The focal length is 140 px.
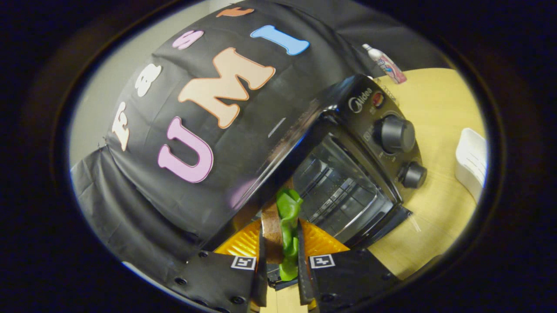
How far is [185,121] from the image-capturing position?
486 mm

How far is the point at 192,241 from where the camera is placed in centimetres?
64.4

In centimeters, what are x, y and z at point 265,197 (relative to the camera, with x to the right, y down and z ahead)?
(-1.4, 3.5, 12.1)

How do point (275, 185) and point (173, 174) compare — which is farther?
point (173, 174)

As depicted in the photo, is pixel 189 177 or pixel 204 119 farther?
pixel 189 177

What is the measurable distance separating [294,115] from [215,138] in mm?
338

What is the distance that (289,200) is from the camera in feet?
0.396

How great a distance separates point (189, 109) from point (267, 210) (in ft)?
1.958

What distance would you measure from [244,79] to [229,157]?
37.7 centimetres

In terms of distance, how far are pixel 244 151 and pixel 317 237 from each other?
1.701 feet

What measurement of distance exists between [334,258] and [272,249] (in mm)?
53

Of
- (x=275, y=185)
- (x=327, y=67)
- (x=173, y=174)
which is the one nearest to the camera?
(x=275, y=185)

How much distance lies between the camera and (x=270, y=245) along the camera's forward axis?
94mm

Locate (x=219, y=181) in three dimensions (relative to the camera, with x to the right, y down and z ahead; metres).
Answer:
(-0.281, 0.097, 0.598)

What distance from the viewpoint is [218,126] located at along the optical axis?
0.514m

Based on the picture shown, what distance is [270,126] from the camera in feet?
1.792

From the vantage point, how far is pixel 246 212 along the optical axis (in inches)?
4.82

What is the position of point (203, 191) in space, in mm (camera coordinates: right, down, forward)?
(-381, 165, 608)

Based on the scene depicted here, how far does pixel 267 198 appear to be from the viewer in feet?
0.396

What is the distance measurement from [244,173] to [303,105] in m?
0.414

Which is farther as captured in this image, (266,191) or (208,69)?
(208,69)

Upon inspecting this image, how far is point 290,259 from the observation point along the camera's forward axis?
8.8cm

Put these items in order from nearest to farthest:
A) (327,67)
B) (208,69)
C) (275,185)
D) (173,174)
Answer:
(275,185)
(208,69)
(327,67)
(173,174)
